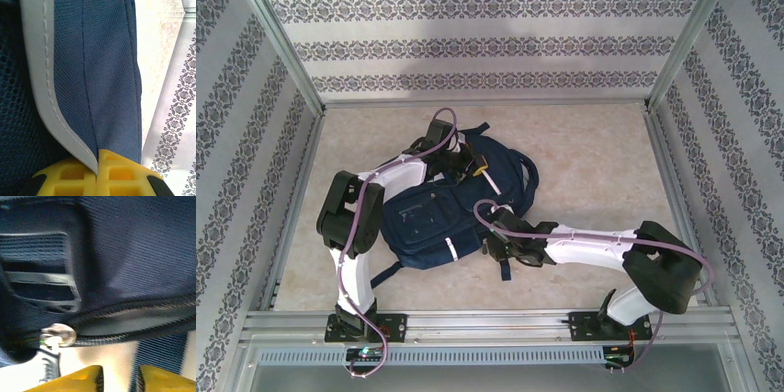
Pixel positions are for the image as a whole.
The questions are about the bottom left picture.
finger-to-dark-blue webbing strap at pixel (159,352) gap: 1.0 in
